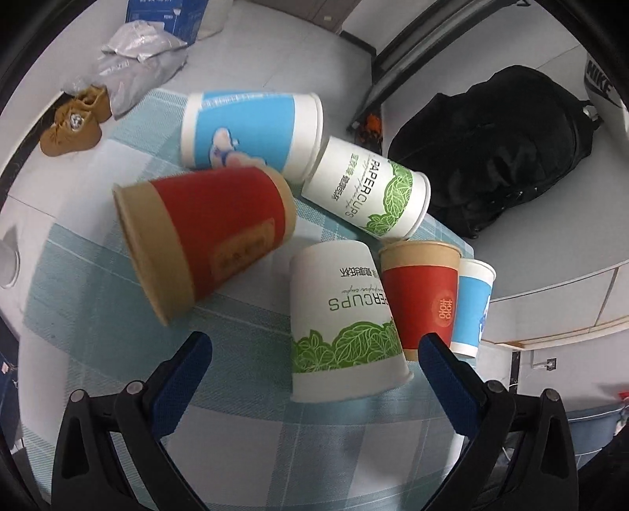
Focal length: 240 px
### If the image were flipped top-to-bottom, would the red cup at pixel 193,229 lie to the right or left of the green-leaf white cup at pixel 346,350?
left

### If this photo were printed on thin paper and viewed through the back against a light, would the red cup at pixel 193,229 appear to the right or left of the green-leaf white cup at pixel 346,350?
right

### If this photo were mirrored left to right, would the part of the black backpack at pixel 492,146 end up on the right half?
no

